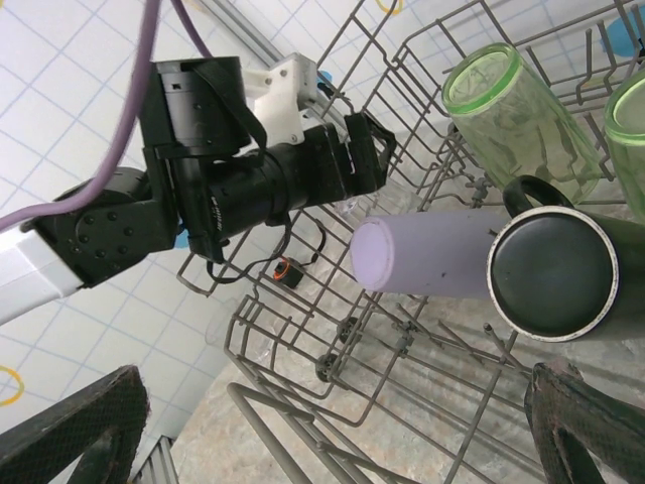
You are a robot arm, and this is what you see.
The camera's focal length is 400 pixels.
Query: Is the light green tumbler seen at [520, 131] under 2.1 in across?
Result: No
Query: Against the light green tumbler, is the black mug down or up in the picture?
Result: Down
